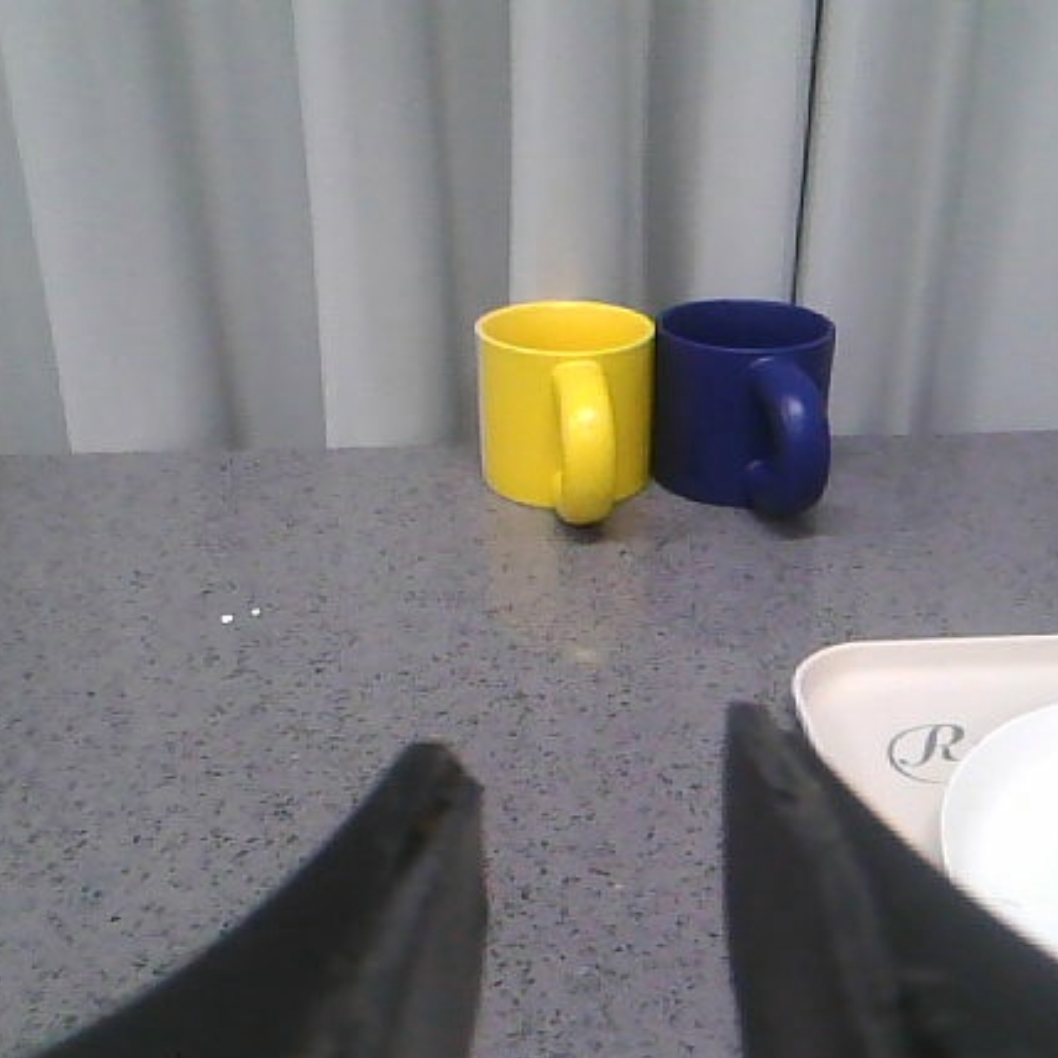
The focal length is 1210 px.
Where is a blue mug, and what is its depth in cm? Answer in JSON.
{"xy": [740, 433], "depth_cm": 58.3}
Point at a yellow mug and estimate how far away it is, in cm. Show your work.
Position in the image: (564, 364)
Edge pixels: (480, 412), (651, 412)
Apparent span = 651 − 480 = 171 px
Actual span ≈ 8.5 cm
Depth = focal length × actual span ÷ apparent span = 1210 × 8.5 ÷ 171 = 60.1 cm
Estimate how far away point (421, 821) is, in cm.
9.6
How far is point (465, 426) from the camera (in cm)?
69.5
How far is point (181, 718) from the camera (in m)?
0.441
